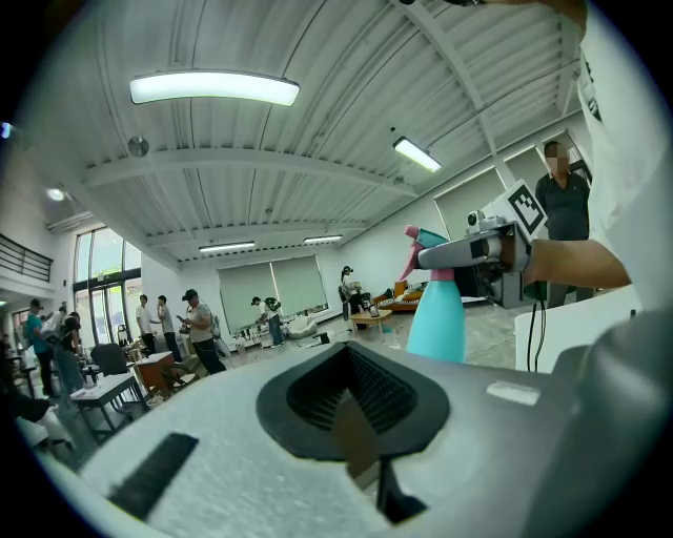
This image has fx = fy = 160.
Query: At what distance from the camera does the bottle at (437, 317) appear in m?
Result: It's roughly 0.17 m from the lens.
Query: Please determine how far apart the bottle at (437, 317) and pixel (364, 139) are. (Unit: m)
Result: Around 2.43 m, point to point.
Query: depth check: pixel (364, 139) beyond pixel (443, 151)?
Result: no
Query: From this vantage point, how far off is pixel (444, 219) in m?
Result: It's 3.45 m away.
Query: How far from the camera would you say pixel (328, 198) is in m?
Result: I'd estimate 3.11 m.
Query: Pixel (304, 215) or pixel (298, 177), farther from camera?
Result: I'd go with pixel (304, 215).
